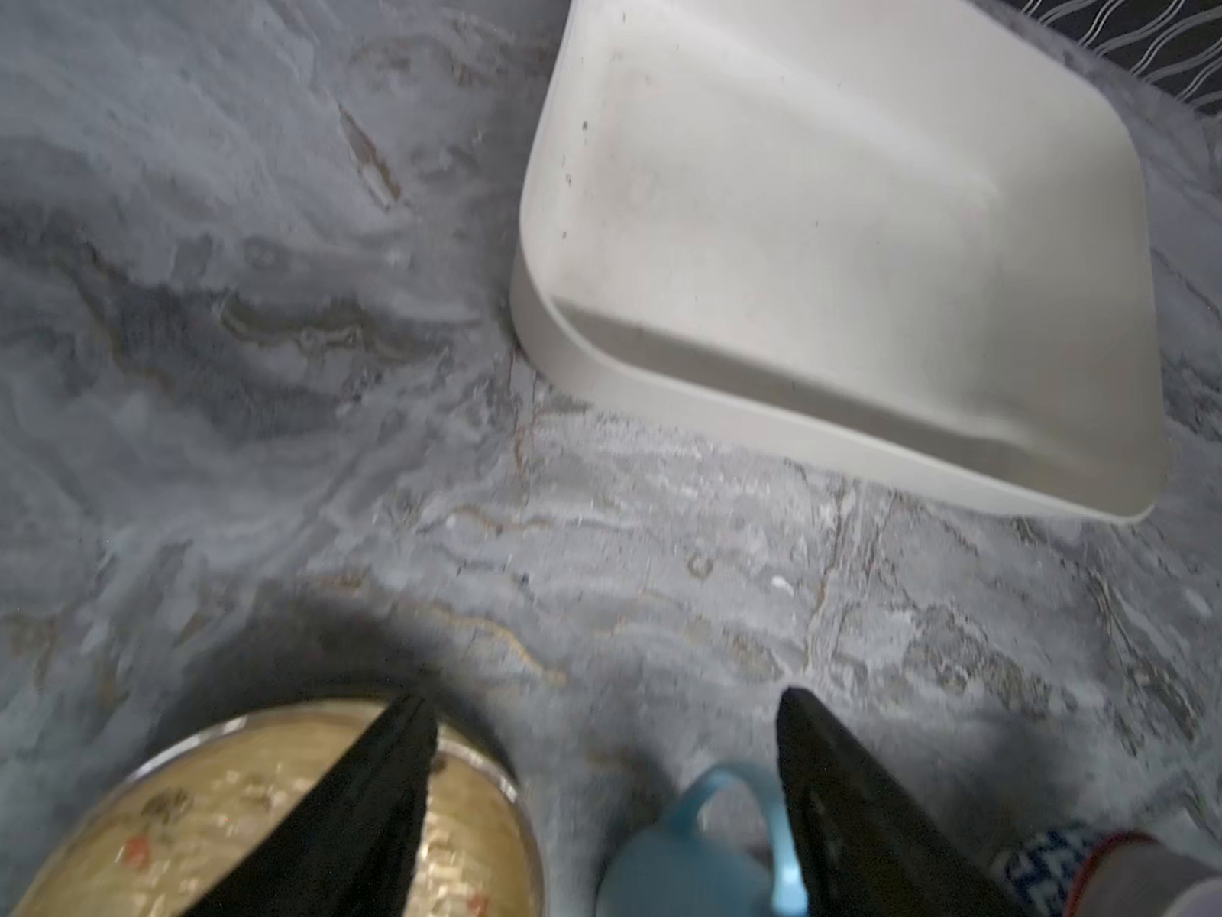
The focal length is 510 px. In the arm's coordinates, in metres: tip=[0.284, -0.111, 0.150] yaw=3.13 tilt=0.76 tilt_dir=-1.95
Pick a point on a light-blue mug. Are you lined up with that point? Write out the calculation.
Light-blue mug: at (674, 873)
Going straight down, the gripper lands at: (498, 632)
Gap right in the image: about 0.065 m
Gap up in the image: about -0.080 m
Image right, in the arm's axes = (cos(yaw), sin(yaw)) = (cos(3.13), sin(3.13)) = (-1.000, 0.012)
Image up, in the arm's axes = (-sin(yaw), cos(yaw)) = (-0.012, -1.000)
Move = gap right * image right + gap up * image up = 0.065 * (-1.000, 0.012) + (-0.080) * (-0.012, -1.000) = (-0.064, 0.081) m
Target = tip + move = (0.284, -0.111) + (-0.064, 0.081) = (0.220, -0.030) m
Length of the move = sqrt((-0.064)^2 + 0.081^2) = 0.103 m
Lined up (within 0.02 m)? 0.103 >= 0.02, so no
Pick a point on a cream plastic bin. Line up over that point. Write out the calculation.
Cream plastic bin: at (831, 265)
Going straight down, the gripper lands at: (498, 632)
Gap right in the image: about 0.198 m
Gap up in the image: about 0.197 m
Image right, in the arm's axes = (cos(yaw), sin(yaw)) = (cos(3.13), sin(3.13)) = (-1.000, 0.012)
Image up, in the arm's axes = (-sin(yaw), cos(yaw)) = (-0.012, -1.000)
Move = gap right * image right + gap up * image up = 0.198 * (-1.000, 0.012) + 0.197 * (-0.012, -1.000) = (-0.200, -0.195) m
Target = tip + move = (0.284, -0.111) + (-0.200, -0.195) = (0.084, -0.306) m
Length of the move = sqrt((-0.200)^2 + (-0.195)^2) = 0.279 m
Lined up to begin with (within 0.02 m)? 0.279 >= 0.02, so no
